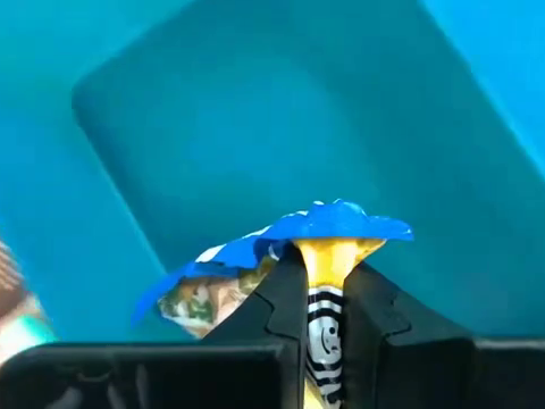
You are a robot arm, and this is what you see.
1. Distance of the surface at column 298, row 128 from the lens?
A) 4.7 inches
B) 9.4 inches
C) 3.3 inches
D) 6.7 inches
D) 6.7 inches
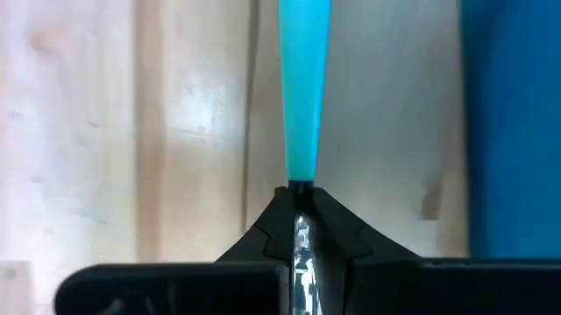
2. Distance of the teal-handled utensil near column 305, row 87 from the lens?
A) 0.8 inches
B) 7.3 inches
C) 1.7 inches
D) 3.5 inches
D) 3.5 inches
